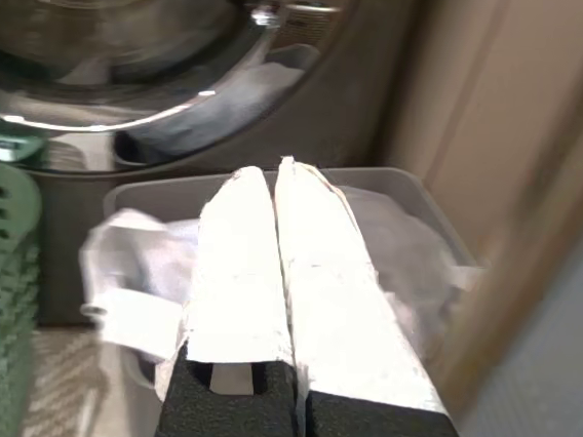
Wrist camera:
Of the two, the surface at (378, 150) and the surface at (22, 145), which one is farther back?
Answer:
The surface at (378, 150)
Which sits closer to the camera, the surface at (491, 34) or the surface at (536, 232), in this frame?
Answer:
The surface at (536, 232)
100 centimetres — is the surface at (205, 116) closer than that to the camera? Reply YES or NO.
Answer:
YES
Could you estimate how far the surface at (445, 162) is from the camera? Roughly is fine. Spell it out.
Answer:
Seventy-seven centimetres
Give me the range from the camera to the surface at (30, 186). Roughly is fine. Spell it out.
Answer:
Sixty-seven centimetres
